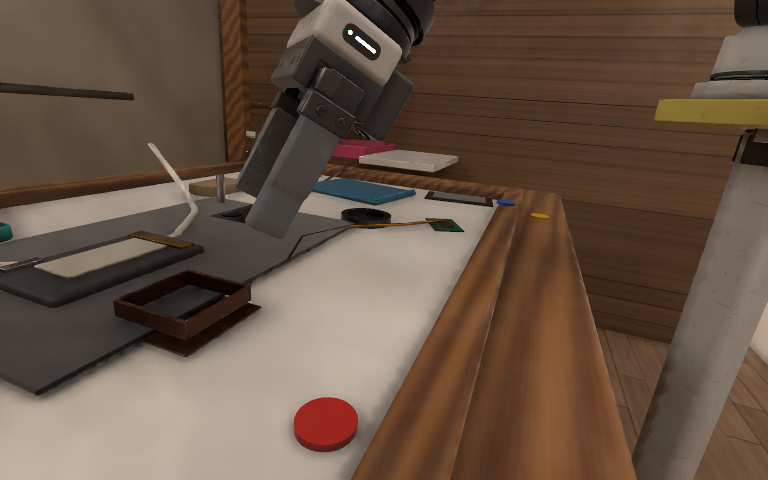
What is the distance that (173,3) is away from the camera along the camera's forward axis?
6.720 ft

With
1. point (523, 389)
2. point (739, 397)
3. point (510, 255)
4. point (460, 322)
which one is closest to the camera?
point (523, 389)

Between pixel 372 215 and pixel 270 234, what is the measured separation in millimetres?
645

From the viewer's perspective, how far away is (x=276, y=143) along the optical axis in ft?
0.775

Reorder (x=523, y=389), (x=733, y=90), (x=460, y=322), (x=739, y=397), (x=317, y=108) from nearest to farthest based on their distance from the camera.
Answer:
(x=317, y=108), (x=523, y=389), (x=460, y=322), (x=733, y=90), (x=739, y=397)

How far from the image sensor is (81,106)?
172.9 centimetres

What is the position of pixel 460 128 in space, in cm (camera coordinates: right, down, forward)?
(39.2, -57.2, 199.5)

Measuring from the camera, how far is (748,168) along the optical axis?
0.600m

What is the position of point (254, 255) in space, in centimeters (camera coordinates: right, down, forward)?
(-18.1, 2.2, 54.3)

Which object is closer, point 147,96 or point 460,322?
point 460,322

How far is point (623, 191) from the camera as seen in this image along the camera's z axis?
1806 mm

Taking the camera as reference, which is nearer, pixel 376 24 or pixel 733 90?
pixel 376 24

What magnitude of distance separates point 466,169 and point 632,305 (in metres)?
1.061

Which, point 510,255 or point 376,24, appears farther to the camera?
point 510,255

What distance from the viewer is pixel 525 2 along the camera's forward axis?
1.750 metres

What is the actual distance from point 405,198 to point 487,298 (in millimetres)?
626

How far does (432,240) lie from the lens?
69.6 centimetres

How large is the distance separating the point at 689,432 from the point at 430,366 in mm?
700

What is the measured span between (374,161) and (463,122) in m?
0.630

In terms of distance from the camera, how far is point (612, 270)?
191.2 centimetres

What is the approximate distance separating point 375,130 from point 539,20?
76.11 inches

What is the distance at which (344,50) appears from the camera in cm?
16.9

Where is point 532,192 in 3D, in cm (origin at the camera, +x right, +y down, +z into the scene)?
(50.8, -16.2, 133.1)
